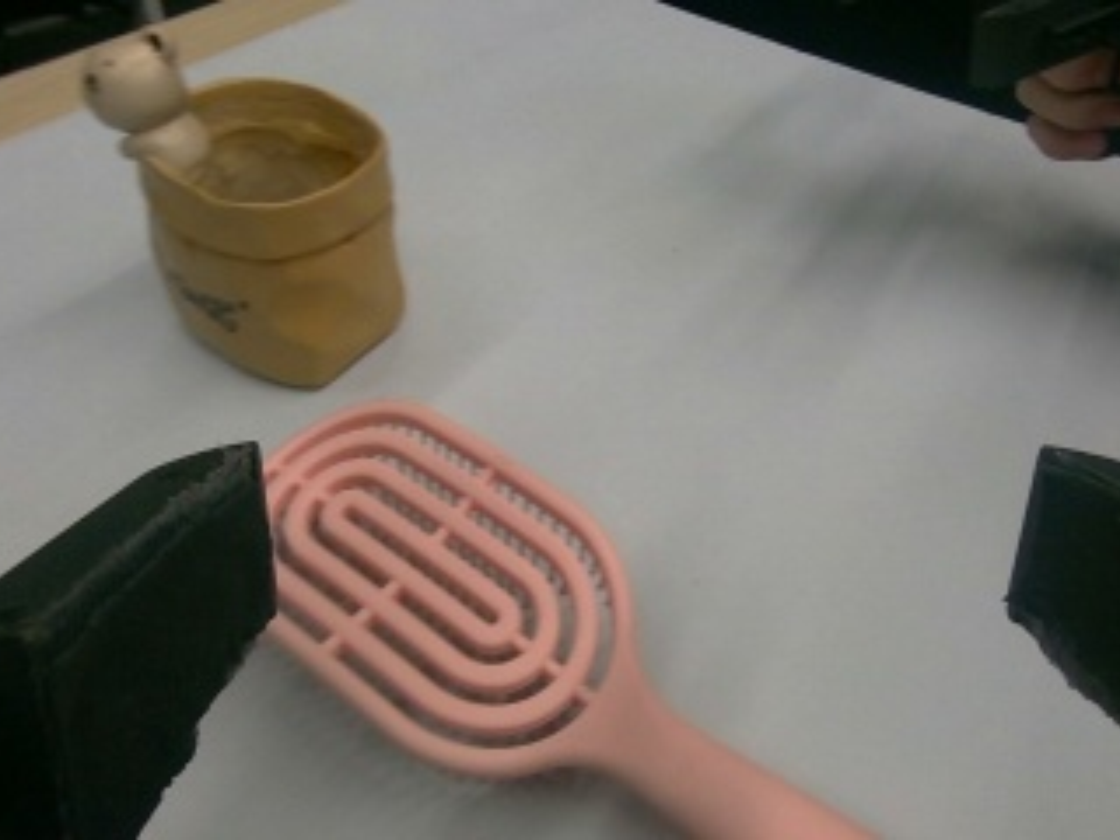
<question>Which is horizontally closer to the right edge of the image, the tan bear-topped cup or the handle?
(A) the handle
(B) the tan bear-topped cup</question>
<answer>A</answer>
<question>Would a gripper entering from the right border of the photo reach the tan bear-topped cup sooner than one entering from the left border?
(A) no
(B) yes</question>
<answer>A</answer>
<question>If the photo were rotated 90 degrees clockwise, which would be further right: the tan bear-topped cup or the handle?
(A) the tan bear-topped cup
(B) the handle</question>
<answer>A</answer>
